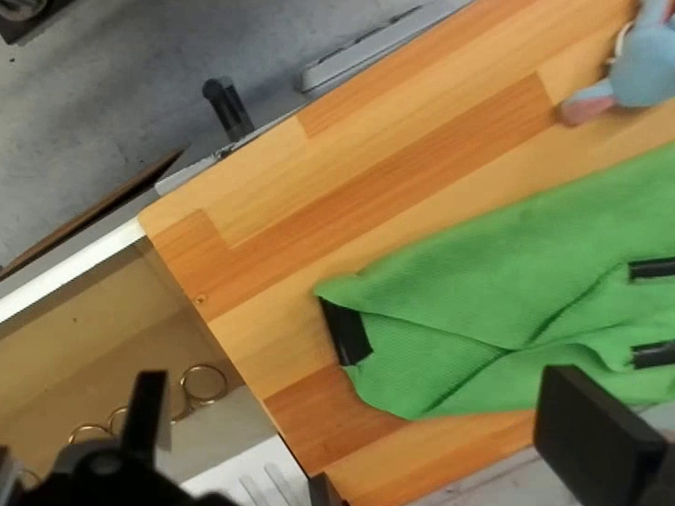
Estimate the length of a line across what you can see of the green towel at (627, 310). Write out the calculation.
True size ~ 14.8 cm
Edges: (576, 182), (663, 400)
Size in pixels = sqrt((663 - 576)**2 + (400 - 182)**2) = 235 px
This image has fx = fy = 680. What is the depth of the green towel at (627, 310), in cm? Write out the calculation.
Depth = focal length * true size / size in pixels = 680 * 14.8 / 235 = 42.8 cm
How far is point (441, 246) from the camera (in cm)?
40.8
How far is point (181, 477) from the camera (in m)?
0.475
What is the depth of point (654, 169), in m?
0.399
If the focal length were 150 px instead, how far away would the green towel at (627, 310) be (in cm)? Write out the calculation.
Depth = focal length * true size / size in pixels = 150 * 14.8 / 235 = 9.4 cm
